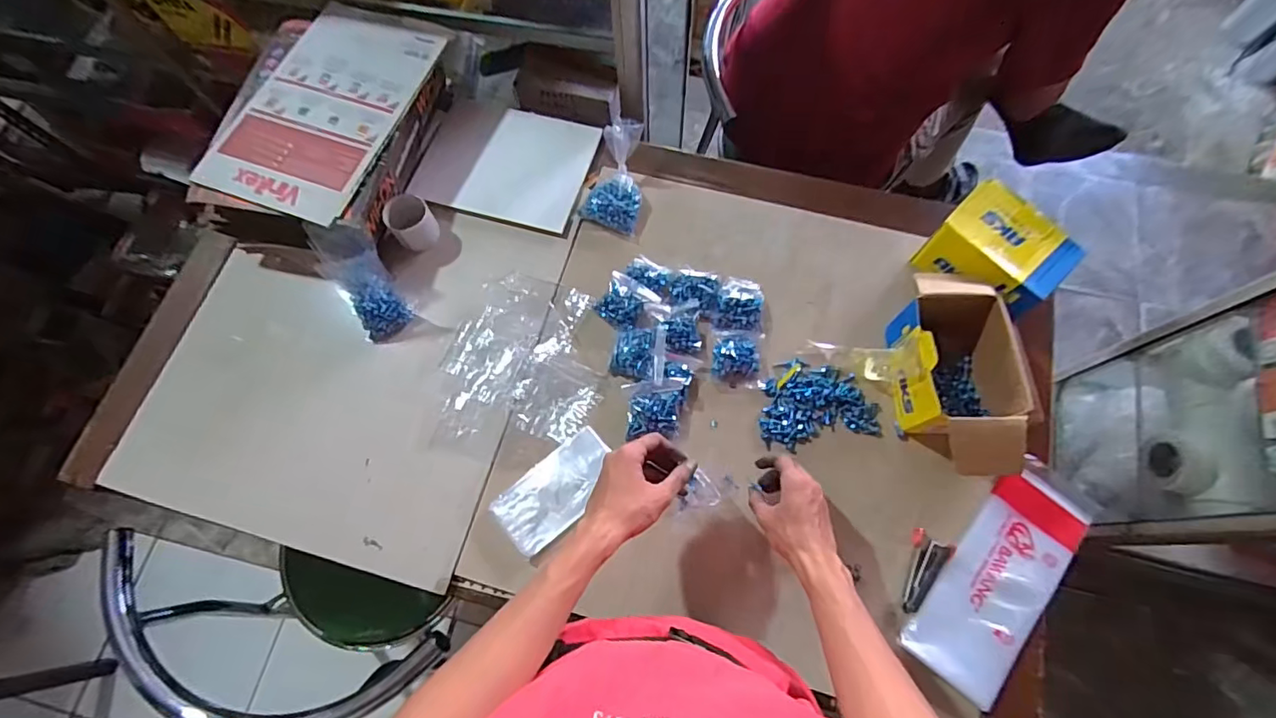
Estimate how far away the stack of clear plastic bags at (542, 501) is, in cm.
66.4
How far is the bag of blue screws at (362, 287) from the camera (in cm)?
70.7
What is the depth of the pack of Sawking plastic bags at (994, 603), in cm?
62.6
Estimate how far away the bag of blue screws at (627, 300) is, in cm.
72.8
